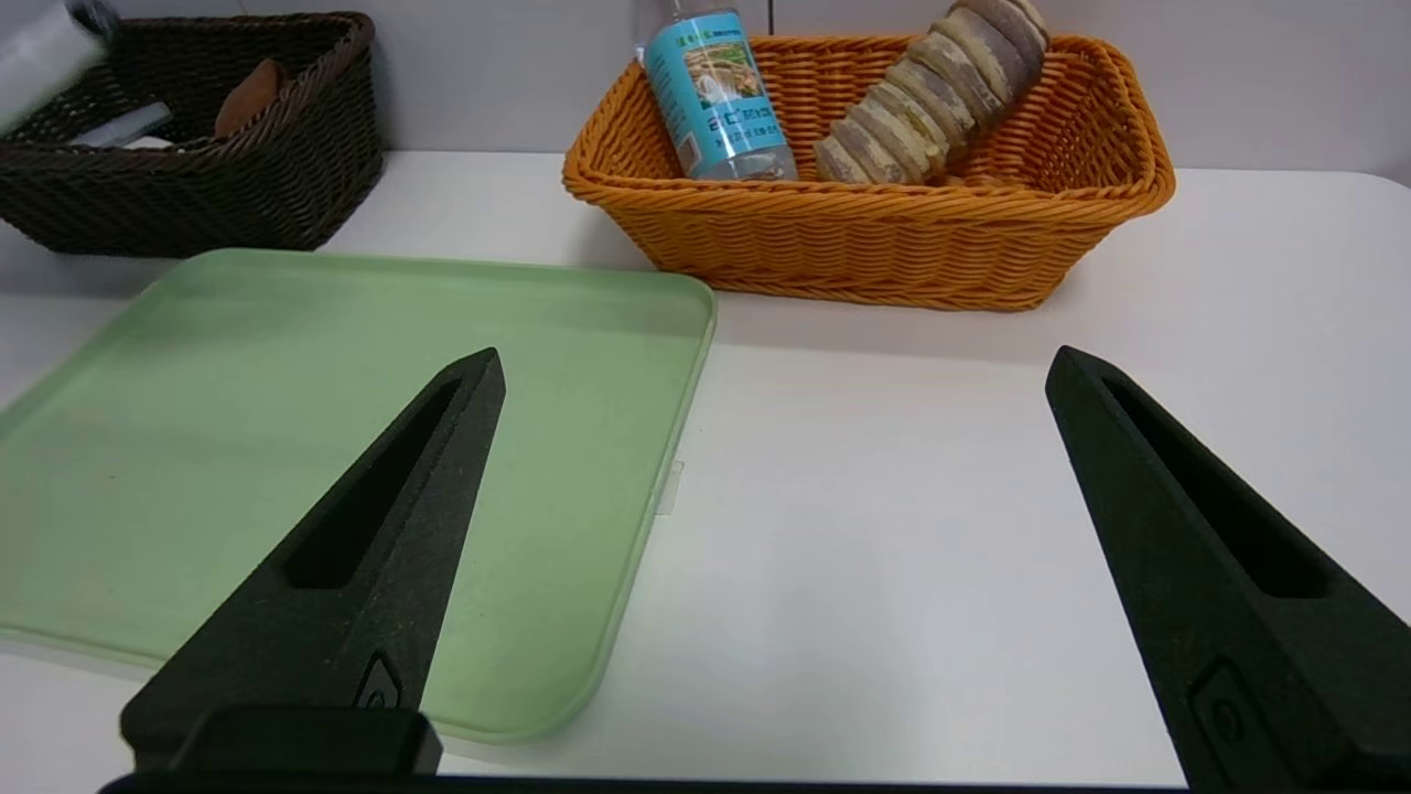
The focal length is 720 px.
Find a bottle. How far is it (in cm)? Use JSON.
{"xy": [692, 51], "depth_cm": 40.3}
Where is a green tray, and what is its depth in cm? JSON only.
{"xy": [179, 442], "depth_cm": 37.7}
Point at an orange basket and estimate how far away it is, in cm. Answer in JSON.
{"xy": [967, 244], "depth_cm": 34.4}
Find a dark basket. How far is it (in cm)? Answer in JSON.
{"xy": [261, 189], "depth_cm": 44.3}
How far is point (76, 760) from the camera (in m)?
0.26
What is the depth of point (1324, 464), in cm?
31.4
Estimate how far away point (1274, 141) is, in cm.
45.5
